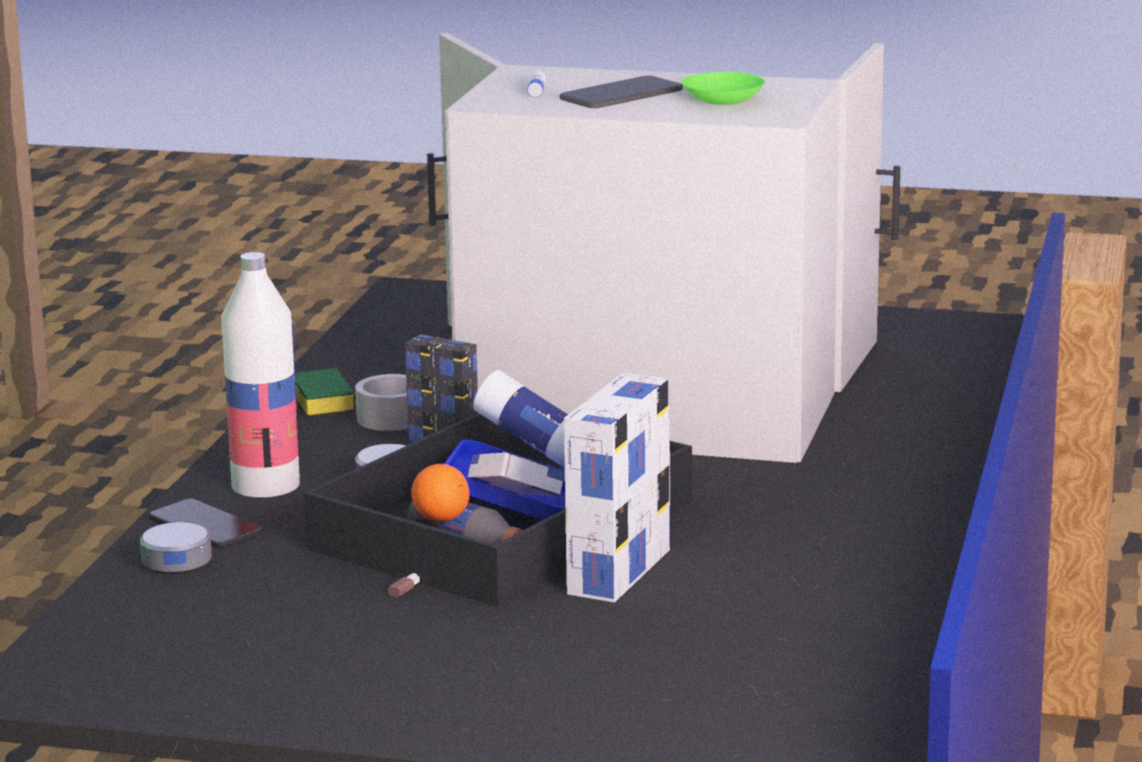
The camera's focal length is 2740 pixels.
What's the depth of the bowl at <723, 86> in this frame in m? Return JSON. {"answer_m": 3.64}
Which one is less deep in the scene, the spot at pixel <569, 401> or the spot at pixel <625, 488>? Return JSON. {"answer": "spot at pixel <625, 488>"}
How far from the camera would you say the can at <176, 548> is in m? Return JSON. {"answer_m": 3.28}
From this vantage point, how far off is the phone at <210, 519> in m? Return JSON. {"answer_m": 3.43}
Need to know if the spot at pixel <453, 100> is further from the camera than the spot at pixel <200, 509>. Return JSON. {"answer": true}
